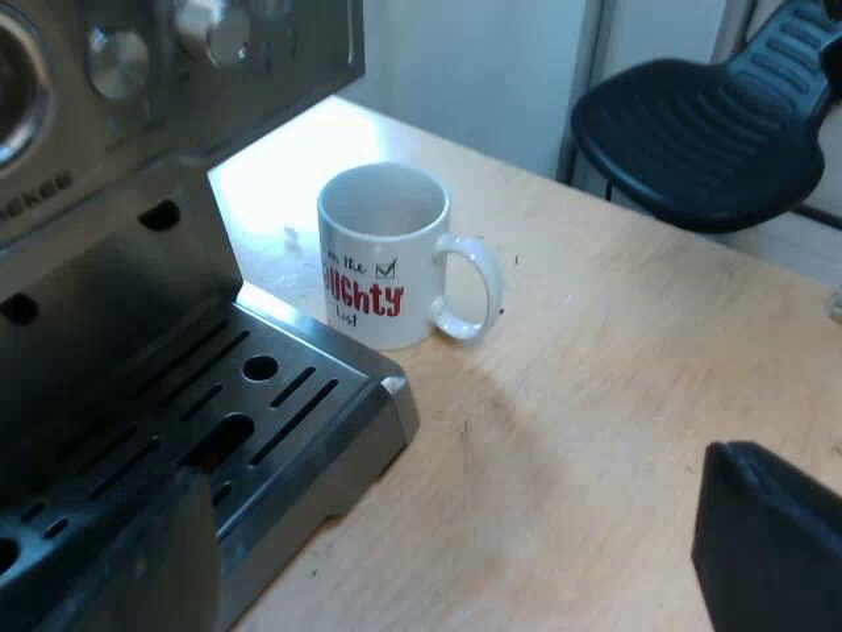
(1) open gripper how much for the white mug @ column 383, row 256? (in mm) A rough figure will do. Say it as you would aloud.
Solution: One hundred millimetres.
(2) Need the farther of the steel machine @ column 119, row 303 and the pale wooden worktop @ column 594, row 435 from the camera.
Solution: The pale wooden worktop.
